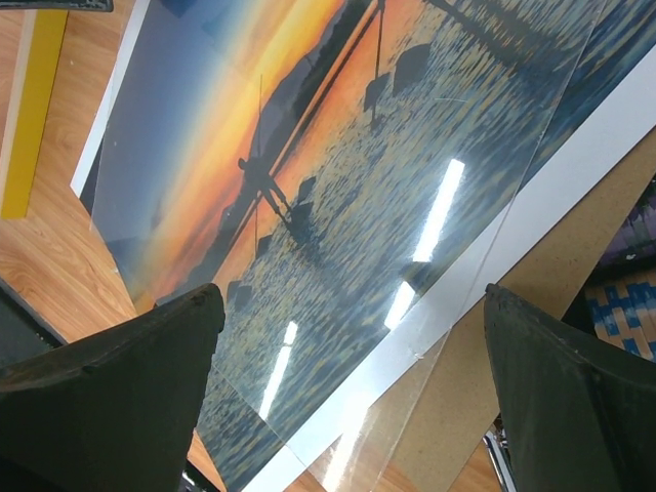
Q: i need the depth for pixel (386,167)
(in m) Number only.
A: 0.177
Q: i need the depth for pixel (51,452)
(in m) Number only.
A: 0.075
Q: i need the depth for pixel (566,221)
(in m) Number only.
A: 0.132
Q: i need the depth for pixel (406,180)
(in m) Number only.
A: 0.171
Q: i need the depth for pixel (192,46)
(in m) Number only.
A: 0.265
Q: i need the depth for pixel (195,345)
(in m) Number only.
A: 0.129
